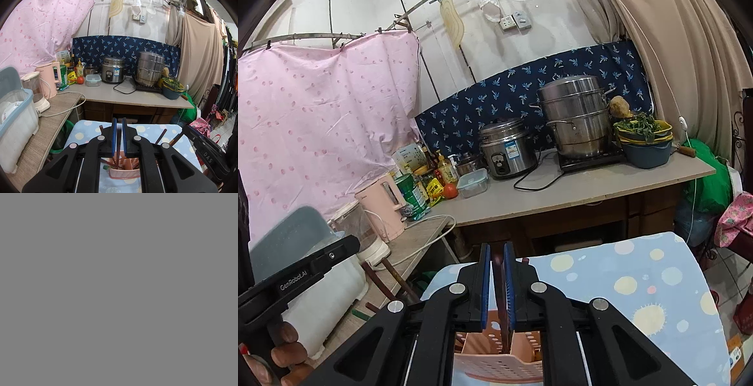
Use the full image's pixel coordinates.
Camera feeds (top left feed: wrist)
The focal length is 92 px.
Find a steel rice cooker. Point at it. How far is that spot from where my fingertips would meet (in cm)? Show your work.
Where the fingertips would meet: pixel (119, 120), depth ≈ 13.1 cm
Steel rice cooker: pixel (113, 71), depth ≈ 85.4 cm
Ahead = object depth - fingertip depth = 85.4 - 13.1 = 72.3 cm
Right of the fingertips ≈ -5.6 cm
Down from the fingertips ≈ -27.0 cm
Total distance = √(ahead² + right² + down²) = √(72.3² + (-5.6)² + (-27.0)²) = 77.4 cm
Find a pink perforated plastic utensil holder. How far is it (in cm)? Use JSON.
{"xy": [124, 174], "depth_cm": 20.2}
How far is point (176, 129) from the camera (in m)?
0.48
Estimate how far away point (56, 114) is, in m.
0.41
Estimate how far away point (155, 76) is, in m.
0.78
